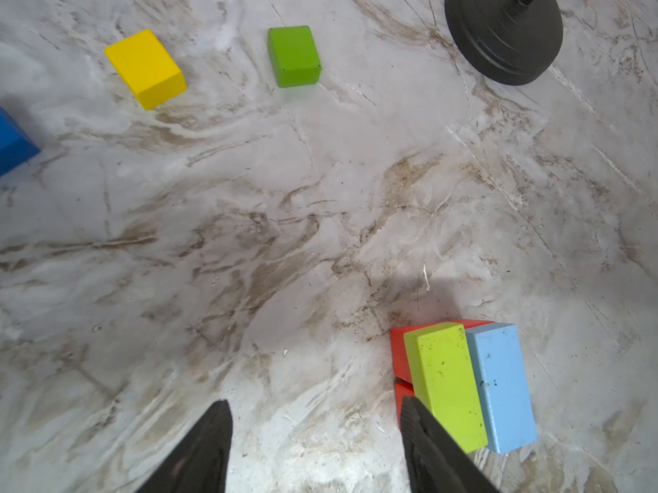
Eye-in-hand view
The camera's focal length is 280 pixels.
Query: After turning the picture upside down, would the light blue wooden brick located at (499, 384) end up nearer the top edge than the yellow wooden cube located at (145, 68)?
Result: yes
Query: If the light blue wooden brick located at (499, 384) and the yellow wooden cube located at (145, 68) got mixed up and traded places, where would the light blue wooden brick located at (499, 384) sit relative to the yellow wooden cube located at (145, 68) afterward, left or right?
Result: left
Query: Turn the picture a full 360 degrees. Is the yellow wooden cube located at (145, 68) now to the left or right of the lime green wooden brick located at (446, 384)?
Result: left
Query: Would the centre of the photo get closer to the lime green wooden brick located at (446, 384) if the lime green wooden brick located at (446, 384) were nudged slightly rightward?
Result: no
